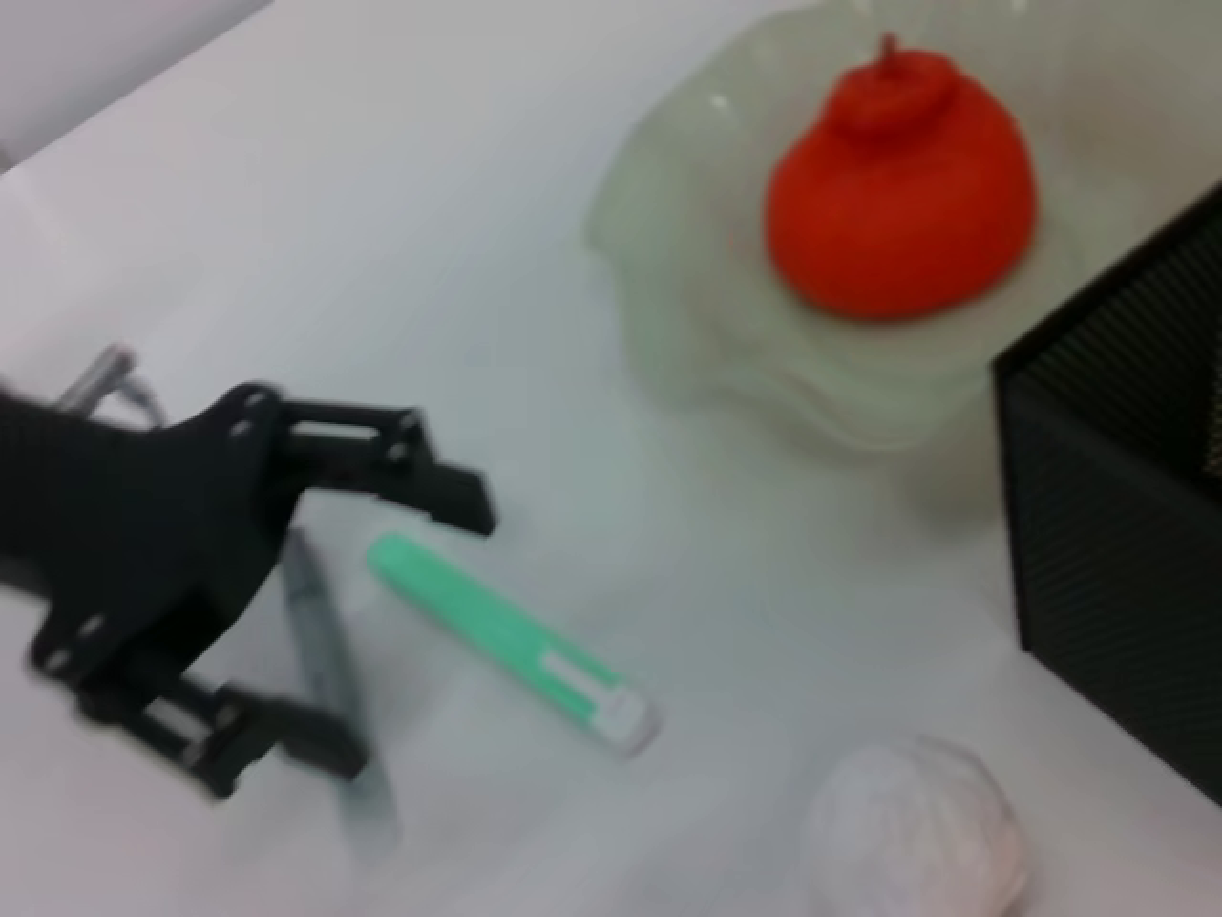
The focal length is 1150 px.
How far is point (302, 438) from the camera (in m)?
0.29
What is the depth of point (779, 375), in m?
0.39
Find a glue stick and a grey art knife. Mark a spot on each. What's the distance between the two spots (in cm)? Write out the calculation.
Glue stick: at (505, 639), depth ~ 35.0 cm
Grey art knife: at (325, 661), depth ~ 36.6 cm
Gap in the image plane ~ 5.9 cm
Depth gap = 36.6 - 35.0 = 1.6 cm
Total distance = sqrt(gap in the image plane**2 + depth gap**2) = sqrt(5.9**2 + 1.6**2) = 6.1 cm
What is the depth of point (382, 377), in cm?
46.7
